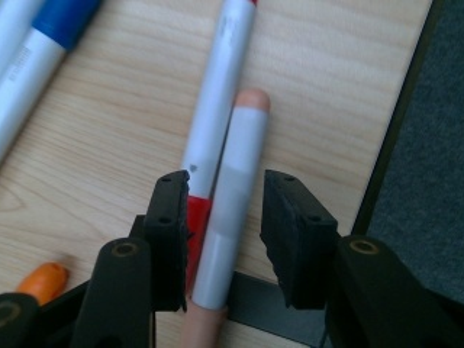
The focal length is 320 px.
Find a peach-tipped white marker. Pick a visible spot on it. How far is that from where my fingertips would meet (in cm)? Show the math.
Where the fingertips would meet: pixel (223, 192), depth ≈ 11.2 cm
Peach-tipped white marker: pixel (206, 315), depth ≈ 12.9 cm
Forward = object depth − fingertip depth = 12.9 − 11.2 = 1.7 cm
Right of the fingertips ≈ -0.5 cm
Down from the fingertips ≈ 5.2 cm
Distance = √(forward² + right² + down²) = √(1.7² + (-0.5)² + 5.2²) = 5.5 cm
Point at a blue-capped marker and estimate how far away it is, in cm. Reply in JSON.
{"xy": [61, 22], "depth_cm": 13.0}
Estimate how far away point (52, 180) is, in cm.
14.4
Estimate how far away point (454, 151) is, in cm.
76.6
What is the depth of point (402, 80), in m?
0.135
